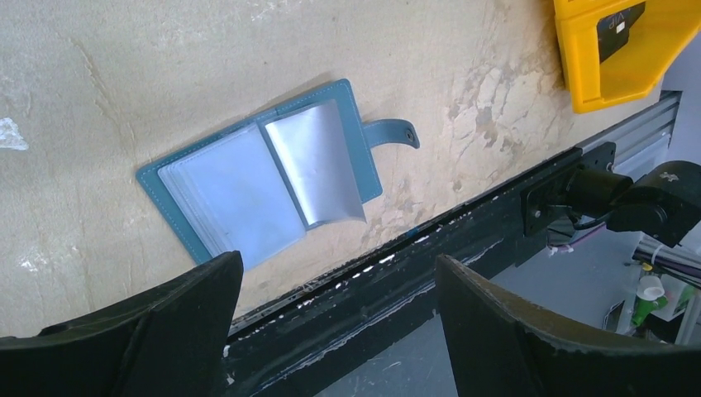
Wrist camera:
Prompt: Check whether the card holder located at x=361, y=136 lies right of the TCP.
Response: Yes.

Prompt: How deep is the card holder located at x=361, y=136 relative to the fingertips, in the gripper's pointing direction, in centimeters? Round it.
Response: Along the tool axis, the card holder located at x=361, y=136 sits beyond the tool tip by 15 cm.

